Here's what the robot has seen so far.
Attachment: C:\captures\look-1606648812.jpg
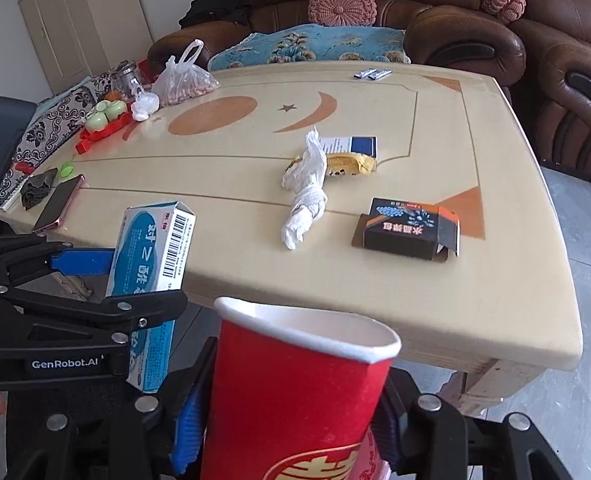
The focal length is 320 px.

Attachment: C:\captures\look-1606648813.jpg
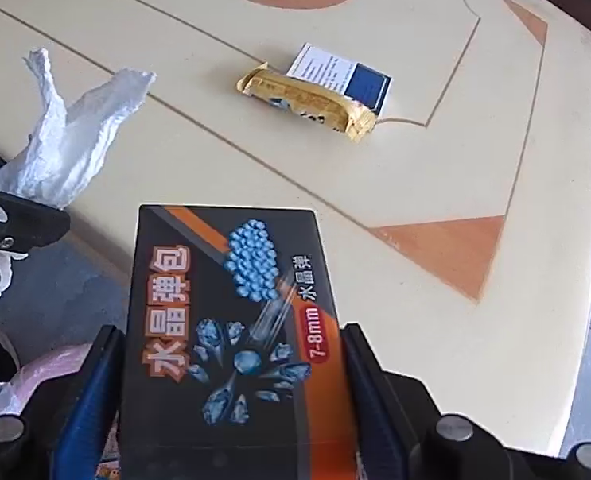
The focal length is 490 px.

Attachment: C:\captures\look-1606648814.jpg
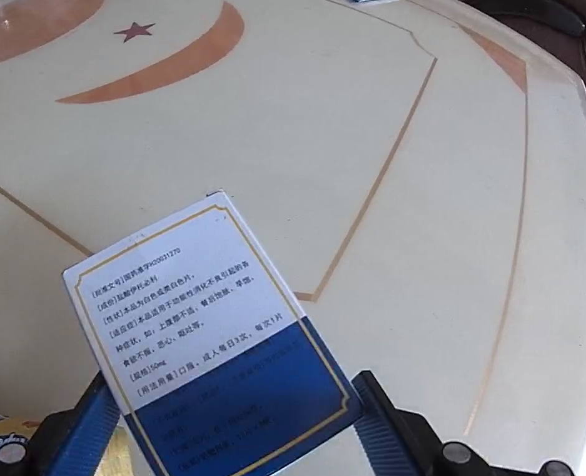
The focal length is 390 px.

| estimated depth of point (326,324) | 188 mm. |
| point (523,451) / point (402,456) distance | 157 mm. |
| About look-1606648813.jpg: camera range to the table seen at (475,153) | 439 mm. |
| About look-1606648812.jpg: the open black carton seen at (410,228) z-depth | 288 mm. |
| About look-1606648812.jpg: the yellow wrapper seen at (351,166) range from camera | 372 mm. |
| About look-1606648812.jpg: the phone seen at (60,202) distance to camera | 490 mm. |
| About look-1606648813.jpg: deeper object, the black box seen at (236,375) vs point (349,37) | Point (349,37). |
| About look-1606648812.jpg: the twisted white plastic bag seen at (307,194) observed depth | 335 mm. |
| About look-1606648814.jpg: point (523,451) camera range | 166 mm. |
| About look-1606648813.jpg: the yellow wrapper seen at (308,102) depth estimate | 376 mm. |
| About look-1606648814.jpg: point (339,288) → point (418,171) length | 111 mm. |
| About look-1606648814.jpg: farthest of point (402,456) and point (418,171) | Point (418,171). |
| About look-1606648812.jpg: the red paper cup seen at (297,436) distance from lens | 69 mm. |
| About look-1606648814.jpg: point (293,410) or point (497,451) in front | Point (293,410). |
